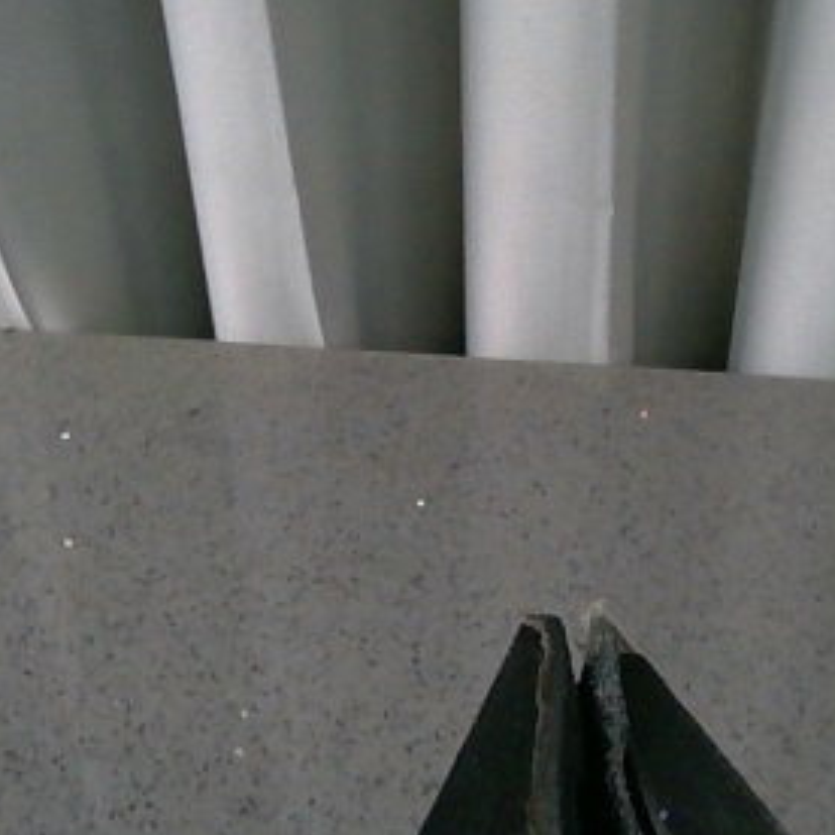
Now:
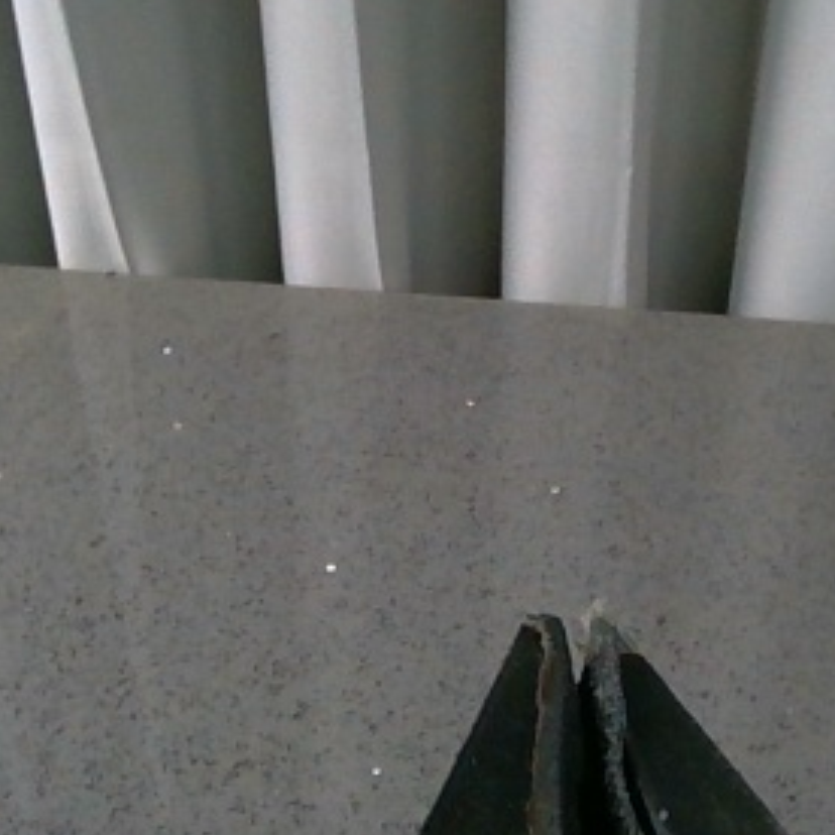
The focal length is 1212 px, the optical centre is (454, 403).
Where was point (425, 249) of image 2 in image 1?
[373, 308]
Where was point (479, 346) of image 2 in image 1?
[434, 422]
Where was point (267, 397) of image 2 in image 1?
[179, 499]
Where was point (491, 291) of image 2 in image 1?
[451, 350]
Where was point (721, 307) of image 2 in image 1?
[720, 363]
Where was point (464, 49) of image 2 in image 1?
[410, 69]
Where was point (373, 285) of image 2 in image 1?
[314, 342]
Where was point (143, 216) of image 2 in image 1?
[43, 267]
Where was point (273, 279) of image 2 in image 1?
[200, 336]
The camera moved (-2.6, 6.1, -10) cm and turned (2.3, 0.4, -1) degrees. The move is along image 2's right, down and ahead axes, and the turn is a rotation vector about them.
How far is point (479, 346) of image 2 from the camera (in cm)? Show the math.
Same point in image 1: (434, 422)
Lens distortion: small
Without the rotation = (434, 422) rotated by (-2.3, -0.4, 1) degrees = (425, 470)
Parallax in y = 470 - 346 = 124 px
Pixels from centre = 470 - 403 = 67 px
Depth = (focal length · move down - pixels from centre · move ahead) / parallax = (1212 · 6.1 - 67 · (-10)) / 124 = (7393.2 - (-670)) / 124 = 8063.2 / 124 = 65.0 cm
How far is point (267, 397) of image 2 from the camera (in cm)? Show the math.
Same point in image 1: (179, 499)
Lens distortion: small
Without the rotation = (179, 499) rotated by (-2.3, -0.4, 1) degrees = (167, 543)
Parallax in y = 543 - 397 = 146 px
Pixels from centre = 543 - 403 = 140 px
Depth = (focal length · move down - pixels from centre · move ahead) / parallax = (1212 · 6.1 - 140 · (-10)) / 146 = (7393.2 - (-1400)) / 146 = 8793.2 / 146 = 60.2 cm
